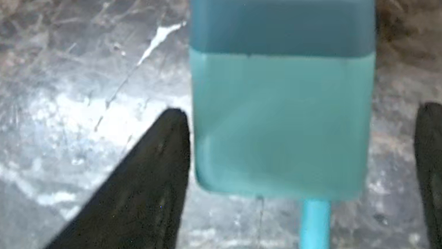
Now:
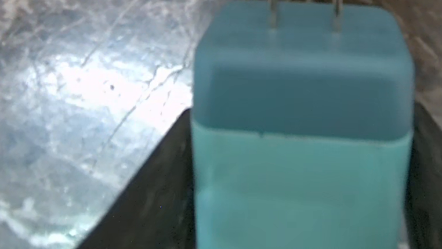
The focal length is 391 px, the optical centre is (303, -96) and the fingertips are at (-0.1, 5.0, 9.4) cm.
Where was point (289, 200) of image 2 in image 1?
[273, 115]
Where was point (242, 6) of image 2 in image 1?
out of view
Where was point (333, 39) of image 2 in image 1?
out of view
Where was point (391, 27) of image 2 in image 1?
out of view
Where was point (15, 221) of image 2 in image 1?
[24, 181]
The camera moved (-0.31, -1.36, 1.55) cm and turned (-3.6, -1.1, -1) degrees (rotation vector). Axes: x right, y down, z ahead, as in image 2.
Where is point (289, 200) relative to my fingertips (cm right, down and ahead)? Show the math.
Match in image 1: (273, 115)
Lens distortion: small
With the camera's turn undone = (273, 115) rotated by (3.6, 1.1, 1) degrees = (278, 84)
Disparity in y = 84 - 200 = -116 px
Pixels from centre = 84 - (-96) = 180 px
Depth = (focal length * move down - pixels from centre * move ahead) / disparity = (391 * (-1.36) - 180 * 1.55) / (-116) = (-531.76 - 279) / (-116) = -810.76 / (-116) = 7.0 cm
Right of the camera ~ -0.2 cm
Down from the camera ~ 5.0 cm
From the fingertips = (right, down, depth) - fingertips = (-0.2, 5.0, 7.0) - (-0.1, 5.0, 9.4) = (-0.1, 0.0, -2.4) cm
Would closing now pinch that exact spot? maybe
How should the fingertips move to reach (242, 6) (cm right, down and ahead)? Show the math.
Match in image 1: out of view, so can't triangulate
Depth ~ 8.7 cm
Right of the camera ~ -1.3 cm
Down from the camera ~ 2.1 cm
From the fingertips = (right, down, depth) - fingertips = (-1.3, 2.1, 8.7) - (-0.1, 5.0, 9.4) = (-1.2, -2.9, -0.7) cm
Would closing now pinch that exact spot? no
